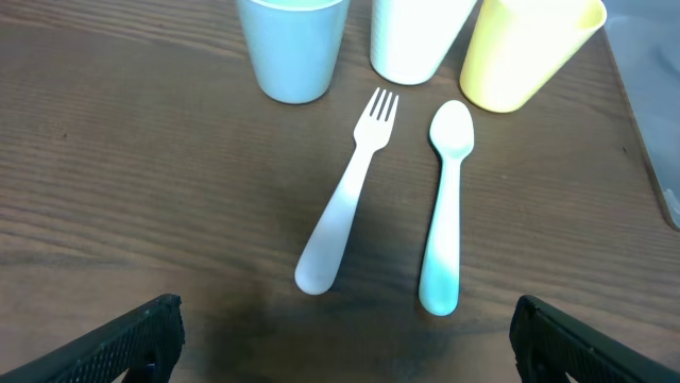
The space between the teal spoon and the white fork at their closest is 2.7 cm.
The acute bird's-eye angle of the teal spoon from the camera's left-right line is 79 degrees.
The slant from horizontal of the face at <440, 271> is 3 degrees.
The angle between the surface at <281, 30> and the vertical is 7 degrees.
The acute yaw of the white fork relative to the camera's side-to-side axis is 70 degrees.
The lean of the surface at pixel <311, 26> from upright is 8 degrees.
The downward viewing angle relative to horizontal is 58 degrees.
